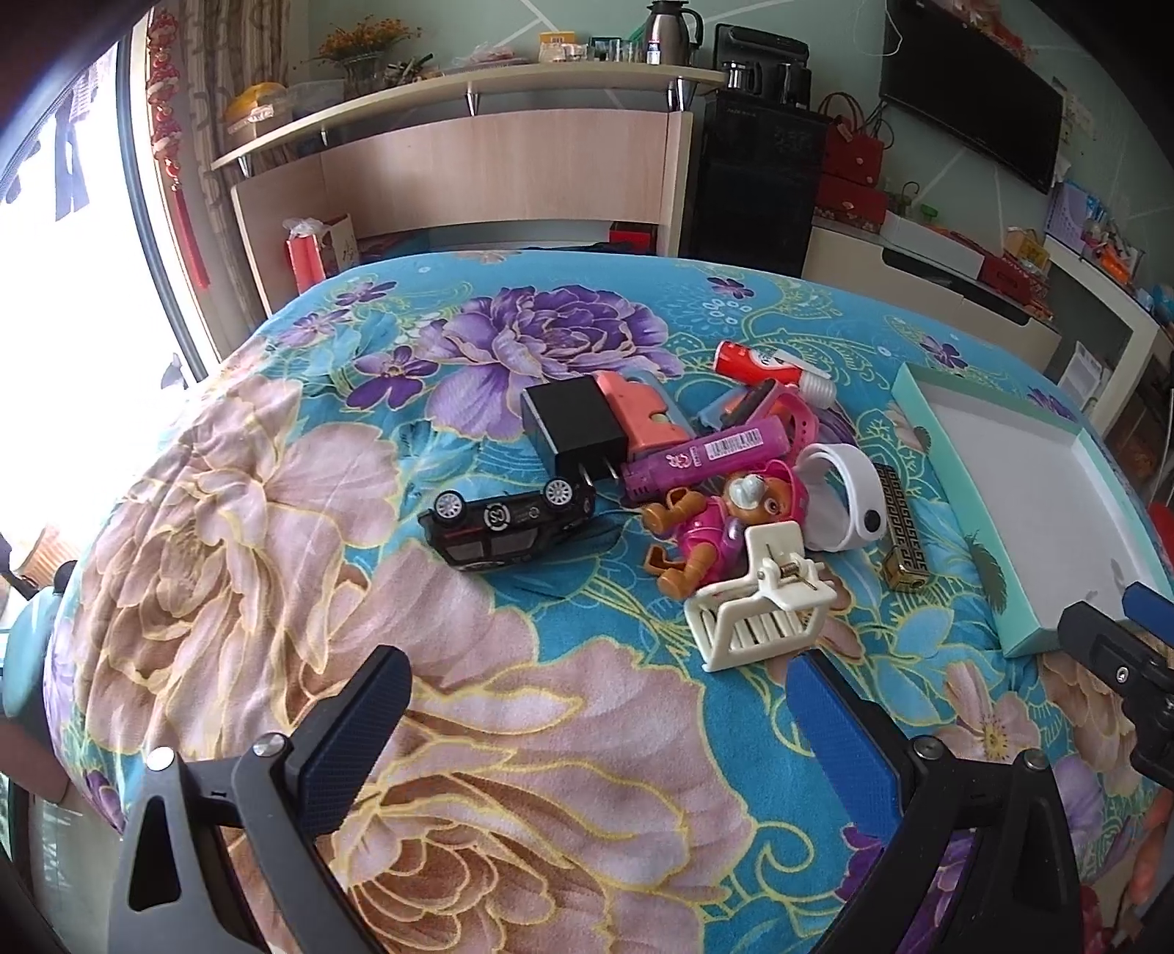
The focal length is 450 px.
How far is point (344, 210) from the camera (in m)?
1.154
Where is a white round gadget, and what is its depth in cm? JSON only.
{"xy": [833, 528], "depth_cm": 19.7}
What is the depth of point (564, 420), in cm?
21.2
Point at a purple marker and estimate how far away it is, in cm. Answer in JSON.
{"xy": [748, 445], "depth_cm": 19.5}
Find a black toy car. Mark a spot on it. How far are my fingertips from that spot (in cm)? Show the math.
Where the fingertips would meet: at (594, 635), depth ≈ 13.1 cm
Black toy car: at (495, 531), depth ≈ 17.0 cm
Forward = object depth - fingertip depth = 17.0 - 13.1 = 3.9 cm
Right of the fingertips ≈ -3.8 cm
Down from the fingertips ≈ -2.9 cm
Straight-line distance = √(forward² + right² + down²) = √(3.9² + (-3.8)² + (-2.9)²) = 6.2 cm
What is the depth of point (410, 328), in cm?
32.0
